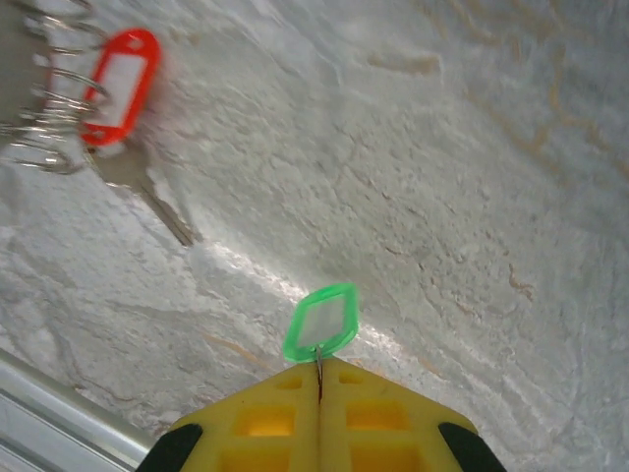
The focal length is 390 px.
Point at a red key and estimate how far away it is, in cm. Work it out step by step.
Pixel: (119, 74)
Endpoints: (95, 148), (143, 28)
Span in pixels = sqrt((143 - 95)**2 + (148 - 28)**2) = 129 px
Real span ~ 4.8 cm
Depth = focal length * real span / span in pixels = 390 * 4.8 / 129 = 14.5 cm
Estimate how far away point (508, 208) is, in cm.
13.6
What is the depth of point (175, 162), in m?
0.152
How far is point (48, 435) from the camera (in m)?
0.195
